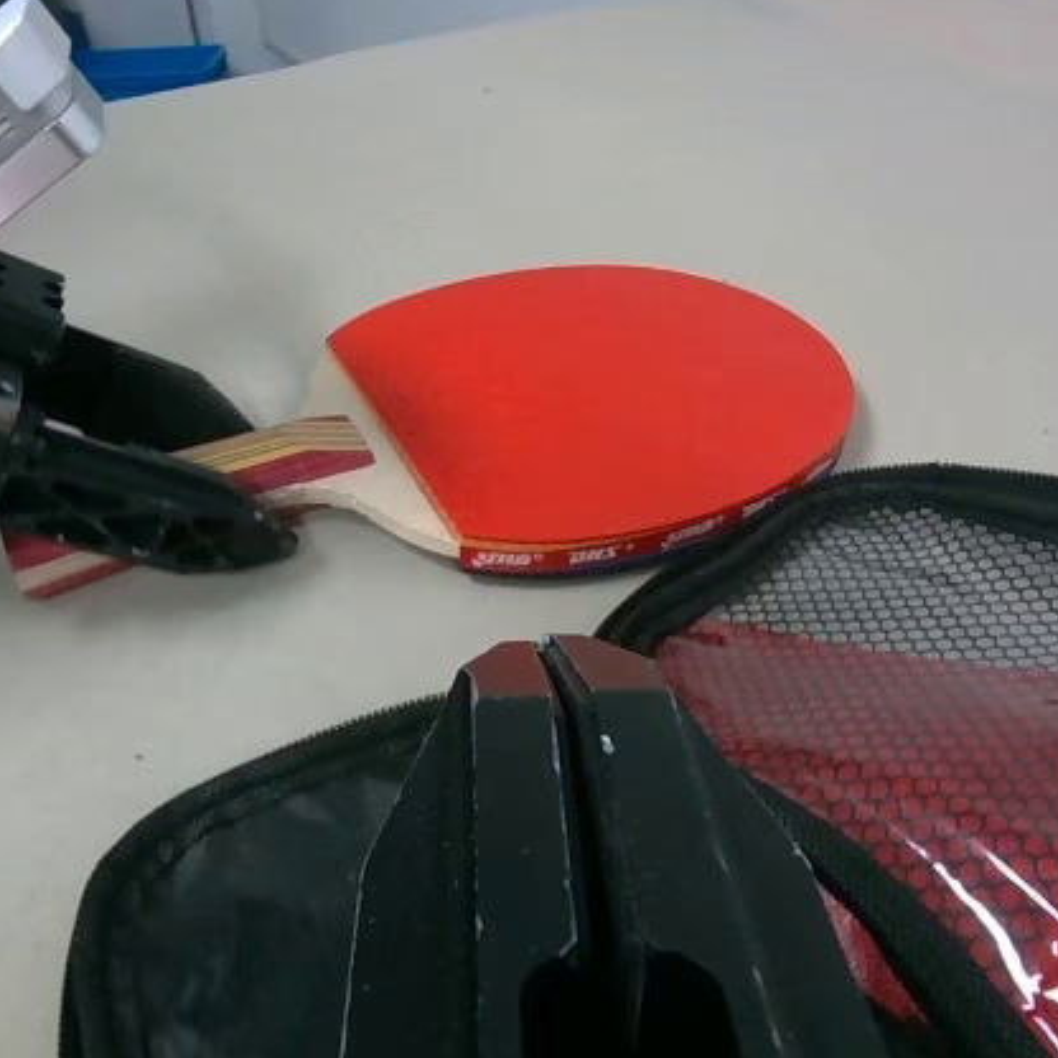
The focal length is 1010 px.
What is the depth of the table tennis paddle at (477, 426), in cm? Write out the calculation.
Physical span ≈ 18.1 cm
Edge pixels: (186, 451), (853, 395)
Apparent span = √((853 - 186)² + (451 - 395)²) = 669 px
Distance = focal length · physical span / apparent span = 1010 · 18.1 / 669 = 27.3 cm
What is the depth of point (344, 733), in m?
0.206
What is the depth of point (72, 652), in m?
0.243
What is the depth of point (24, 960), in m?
0.186
